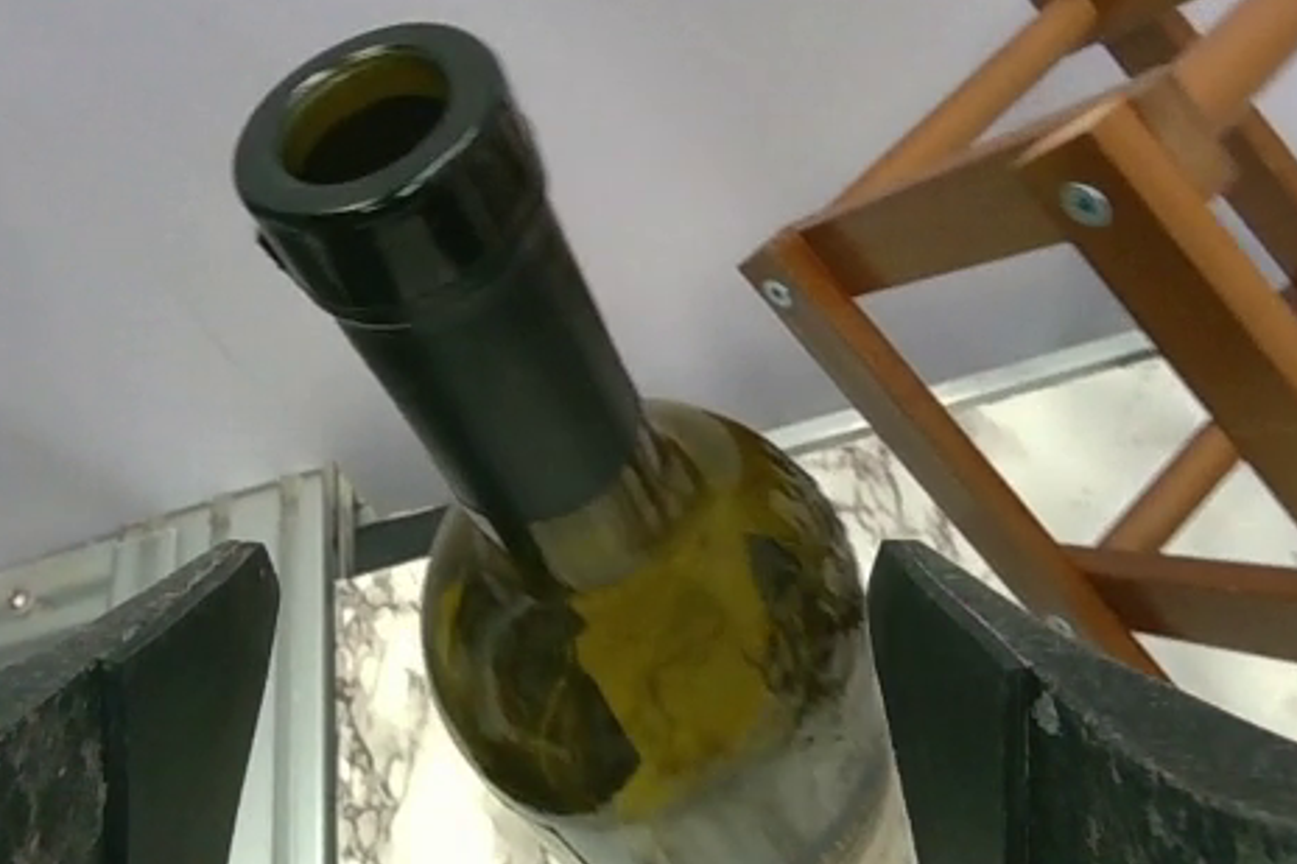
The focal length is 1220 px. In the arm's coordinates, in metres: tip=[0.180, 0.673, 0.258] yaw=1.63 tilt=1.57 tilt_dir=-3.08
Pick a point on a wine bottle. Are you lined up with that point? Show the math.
Wine bottle: pixel (649, 664)
Spot straight below the gripper: (636, 694)
Gap right in the image ≈ 0.003 m
Gap up in the image ≈ 0.004 m
Image right, in the arm's axes = (cos(yaw), sin(yaw)) = (cos(1.63), sin(1.63)) = (-0.059, 0.998)
Image up, in the arm's axes = (-sin(yaw), cos(yaw)) = (-0.998, -0.059)
Move = gap right × image right + gap up × image up = 0.003 × (-0.059, 0.998) + 0.004 × (-0.998, -0.059) = (-0.004, 0.003) m
New position = tip + move = (0.180, 0.673) + (-0.004, 0.003) = (0.176, 0.676) m
Length of the move = √((-0.004)² + 0.003²) = 0.005 m
Lined up (within 0.02 m)? 0.005 < 0.02, so yes
